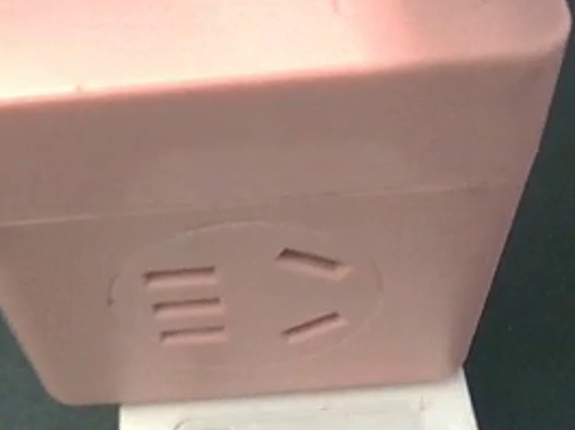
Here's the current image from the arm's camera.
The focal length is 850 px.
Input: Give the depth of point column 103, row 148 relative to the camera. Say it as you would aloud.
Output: three inches
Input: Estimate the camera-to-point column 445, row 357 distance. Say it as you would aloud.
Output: four inches
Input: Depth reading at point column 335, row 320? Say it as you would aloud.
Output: four inches
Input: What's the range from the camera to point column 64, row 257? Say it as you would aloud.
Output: three inches
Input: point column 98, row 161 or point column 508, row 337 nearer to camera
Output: point column 98, row 161
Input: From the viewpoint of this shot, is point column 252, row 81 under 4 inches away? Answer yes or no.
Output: yes
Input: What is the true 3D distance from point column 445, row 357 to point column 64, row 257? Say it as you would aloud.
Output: two inches
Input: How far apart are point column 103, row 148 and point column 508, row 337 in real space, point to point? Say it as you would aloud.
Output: four inches
